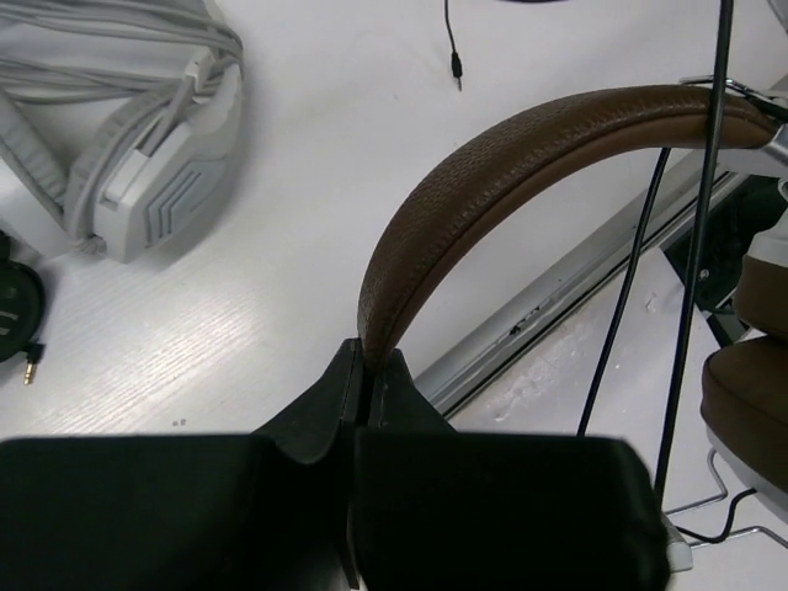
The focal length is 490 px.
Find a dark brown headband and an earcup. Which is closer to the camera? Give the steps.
Dark brown headband: at (557, 138), depth: about 10.7 cm
Earcup: at (26, 153), depth: about 25.9 cm
Comparison: 10.7 < 25.9
Closer: dark brown headband
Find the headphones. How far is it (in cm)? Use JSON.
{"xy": [154, 163], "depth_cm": 26.6}
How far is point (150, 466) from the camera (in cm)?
3.3
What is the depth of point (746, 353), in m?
0.166
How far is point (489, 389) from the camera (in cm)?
39.7
